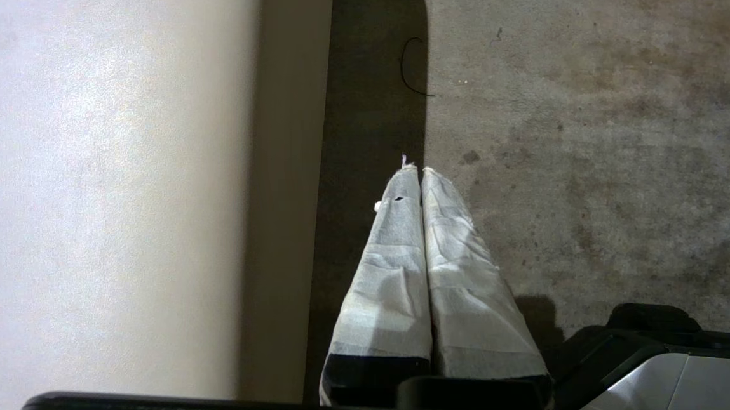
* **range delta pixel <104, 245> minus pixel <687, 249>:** -39.8 cm.
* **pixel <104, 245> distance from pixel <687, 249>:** 71.3 cm.
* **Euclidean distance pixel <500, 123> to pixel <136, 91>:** 52.8 cm.
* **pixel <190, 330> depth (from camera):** 19.1 cm.
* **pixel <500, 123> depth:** 61.3 cm.
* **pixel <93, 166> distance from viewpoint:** 18.9 cm.
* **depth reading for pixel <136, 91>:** 19.0 cm.
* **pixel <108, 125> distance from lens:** 18.9 cm.
